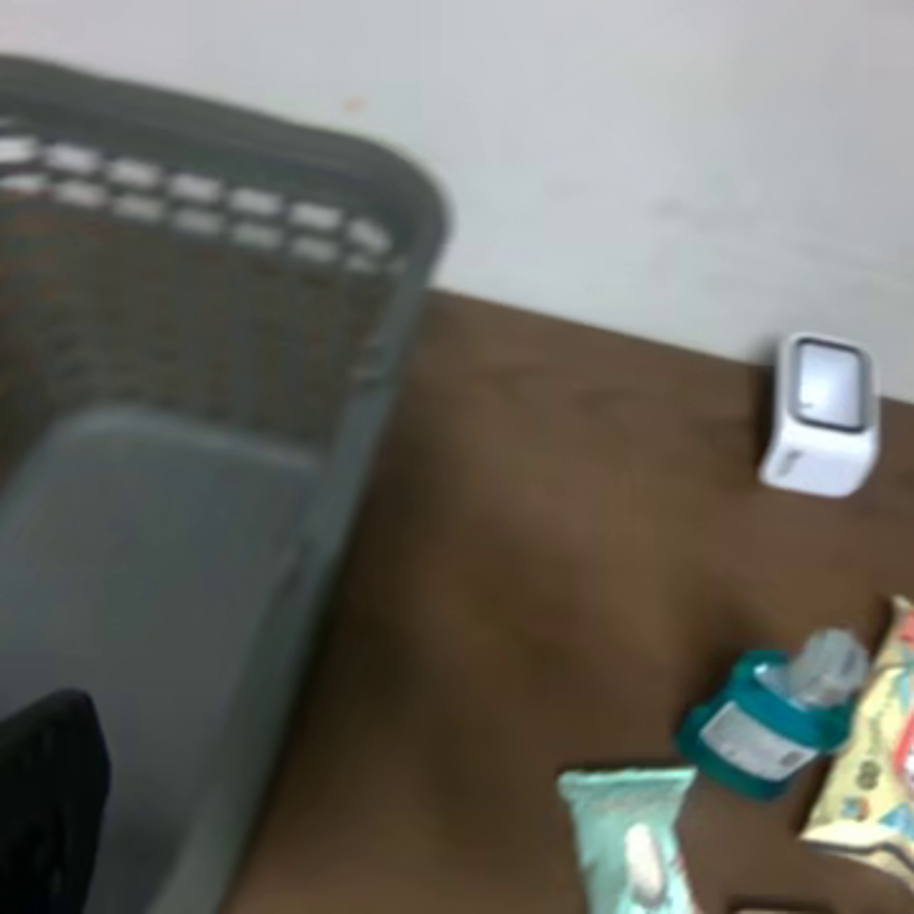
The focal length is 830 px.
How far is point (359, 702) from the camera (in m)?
0.546
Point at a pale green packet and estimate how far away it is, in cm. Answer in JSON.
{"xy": [625, 803], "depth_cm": 50.5}
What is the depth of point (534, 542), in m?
0.646
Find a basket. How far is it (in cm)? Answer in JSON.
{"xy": [82, 275], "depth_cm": 53.0}
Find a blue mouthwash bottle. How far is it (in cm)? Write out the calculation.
Pixel: (778, 719)
Opposite edges: (737, 663), (827, 753)
Span in the image = sqrt((827 - 737)**2 + (753 - 663)**2) = 127 px
Actual span ~ 7.1 cm
Distance = focal length * actual span / span in the image = 830 * 7.1 / 127 = 46.4 cm
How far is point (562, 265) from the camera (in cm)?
75.5
